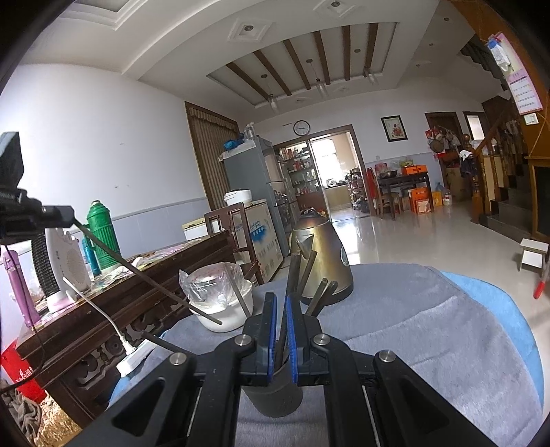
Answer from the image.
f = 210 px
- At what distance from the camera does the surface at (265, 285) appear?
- 2.4 feet.
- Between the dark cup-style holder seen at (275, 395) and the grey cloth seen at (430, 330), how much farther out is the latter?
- 0.2 feet.
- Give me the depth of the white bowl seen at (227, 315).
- 1.5 feet.
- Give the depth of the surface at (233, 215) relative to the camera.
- 5.6 feet.
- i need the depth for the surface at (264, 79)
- 8.6 feet.
